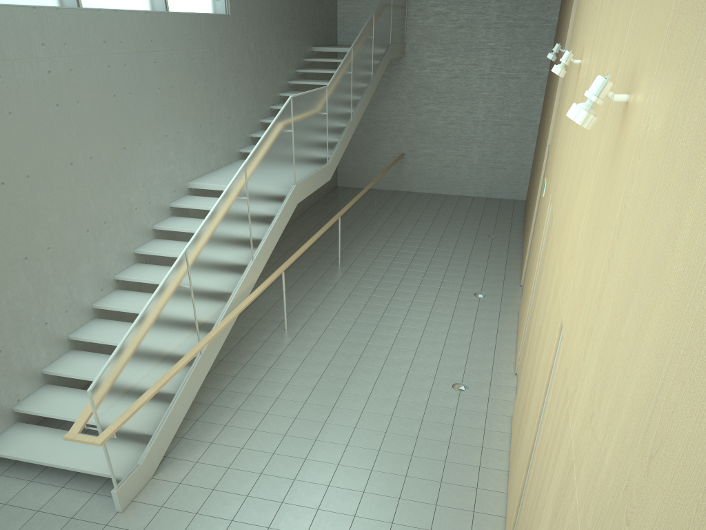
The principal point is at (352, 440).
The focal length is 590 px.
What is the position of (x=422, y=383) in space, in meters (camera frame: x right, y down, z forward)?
(0.80, -0.66, 6.78)

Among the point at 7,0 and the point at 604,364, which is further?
the point at 7,0

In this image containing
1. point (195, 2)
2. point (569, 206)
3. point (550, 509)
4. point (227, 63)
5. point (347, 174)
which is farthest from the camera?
point (347, 174)

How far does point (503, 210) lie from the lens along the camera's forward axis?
1327cm

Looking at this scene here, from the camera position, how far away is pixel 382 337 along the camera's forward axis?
778 centimetres

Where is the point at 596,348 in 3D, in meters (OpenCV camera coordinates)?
(0.89, -0.33, 2.14)

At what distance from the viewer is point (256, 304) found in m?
8.60

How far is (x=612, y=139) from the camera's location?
2531mm

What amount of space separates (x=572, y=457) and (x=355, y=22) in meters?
14.1

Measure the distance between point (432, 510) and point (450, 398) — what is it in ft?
6.20

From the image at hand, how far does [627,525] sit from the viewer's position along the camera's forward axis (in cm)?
139

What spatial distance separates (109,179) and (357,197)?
512 cm

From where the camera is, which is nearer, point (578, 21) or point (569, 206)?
point (569, 206)

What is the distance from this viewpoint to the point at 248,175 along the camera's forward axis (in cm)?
631

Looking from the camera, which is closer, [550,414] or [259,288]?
[550,414]

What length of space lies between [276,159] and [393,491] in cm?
440

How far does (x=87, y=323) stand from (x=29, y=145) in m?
1.80

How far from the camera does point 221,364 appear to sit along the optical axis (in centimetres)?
708

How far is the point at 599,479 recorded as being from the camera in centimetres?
175

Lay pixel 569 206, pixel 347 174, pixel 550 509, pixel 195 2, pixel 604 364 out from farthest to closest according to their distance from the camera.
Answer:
pixel 347 174
pixel 195 2
pixel 569 206
pixel 550 509
pixel 604 364

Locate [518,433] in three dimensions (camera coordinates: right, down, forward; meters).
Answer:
(1.42, -0.06, 5.01)

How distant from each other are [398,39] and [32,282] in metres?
10.3

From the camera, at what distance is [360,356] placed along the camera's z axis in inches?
288
